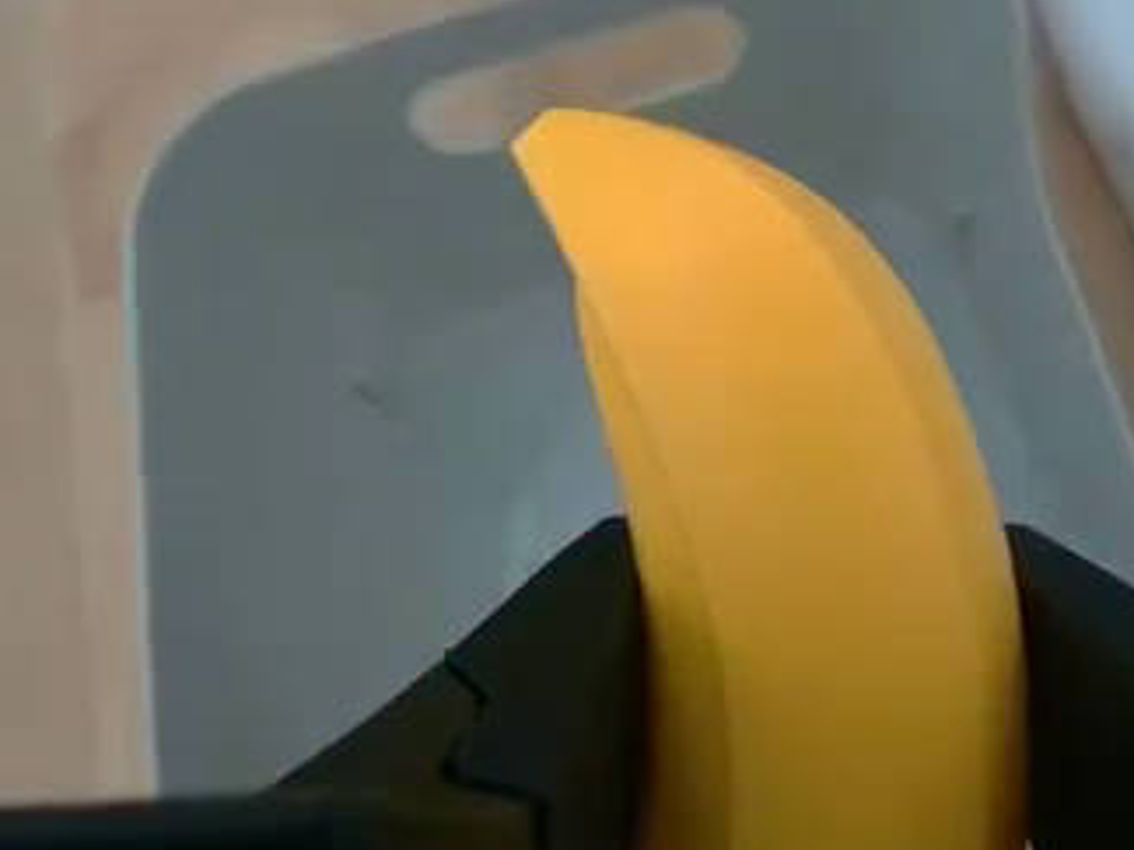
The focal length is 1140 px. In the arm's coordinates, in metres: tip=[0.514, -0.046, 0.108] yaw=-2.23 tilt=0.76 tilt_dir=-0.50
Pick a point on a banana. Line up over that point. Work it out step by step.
Banana: pixel (778, 414)
Where the gripper would land: (839, 586)
Gap right in the picture ≈ -0.003 m
Gap up in the picture ≈ 0.008 m
Picture right, in the arm's axes = (cos(yaw), sin(yaw)) = (cos(-2.23), sin(-2.23)) = (-0.612, -0.790)
Picture up, in the arm's axes = (-sin(yaw), cos(yaw)) = (0.790, -0.612)
Move = gap right × picture right + gap up × picture up = -0.003 × (-0.612, -0.790) + 0.008 × (0.790, -0.612) = (0.008, -0.003) m
Target = tip + move = (0.514, -0.046) + (0.008, -0.003) = (0.522, -0.049) m
Length of the move = √(0.008² + (-0.003)²) = 0.009 m
Already lined up (within 0.02 m)? 0.009 < 0.02, so yes
